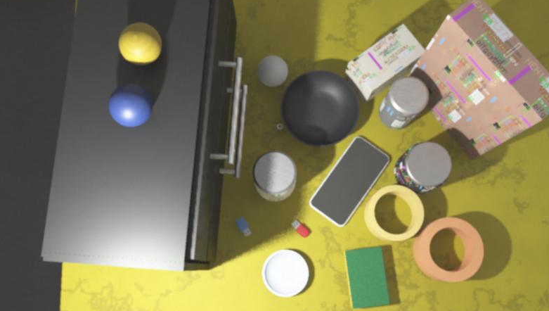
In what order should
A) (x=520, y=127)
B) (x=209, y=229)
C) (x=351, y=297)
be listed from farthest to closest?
(x=351, y=297) > (x=209, y=229) > (x=520, y=127)

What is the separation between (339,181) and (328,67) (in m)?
0.221

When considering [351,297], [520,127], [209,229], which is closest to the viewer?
[520,127]

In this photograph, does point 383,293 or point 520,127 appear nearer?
point 520,127

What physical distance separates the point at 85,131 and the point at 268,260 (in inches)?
15.84

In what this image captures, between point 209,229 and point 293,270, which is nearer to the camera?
point 209,229

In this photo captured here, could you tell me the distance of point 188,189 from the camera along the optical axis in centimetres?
79.3

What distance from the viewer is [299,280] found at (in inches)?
40.96

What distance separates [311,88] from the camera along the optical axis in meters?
1.105

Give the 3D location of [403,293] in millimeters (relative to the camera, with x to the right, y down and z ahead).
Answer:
(229, 244, 1042)

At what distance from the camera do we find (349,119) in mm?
1084

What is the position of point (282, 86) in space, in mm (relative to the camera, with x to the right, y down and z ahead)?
(15, -132, 1116)

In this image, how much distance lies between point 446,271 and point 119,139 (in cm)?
58.5

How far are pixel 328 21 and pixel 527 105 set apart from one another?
1.506 ft

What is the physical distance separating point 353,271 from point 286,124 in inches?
11.32

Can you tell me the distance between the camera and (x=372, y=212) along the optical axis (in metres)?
1.022

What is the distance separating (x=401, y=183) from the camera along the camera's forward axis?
1047 millimetres

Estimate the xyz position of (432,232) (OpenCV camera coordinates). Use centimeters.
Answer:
(27.3, 13.3, 101.4)

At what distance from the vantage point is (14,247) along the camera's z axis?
178.7 cm

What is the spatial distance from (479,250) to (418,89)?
0.297 meters

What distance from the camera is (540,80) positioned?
0.802 metres

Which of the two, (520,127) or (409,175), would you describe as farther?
(409,175)

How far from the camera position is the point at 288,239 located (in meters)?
1.062
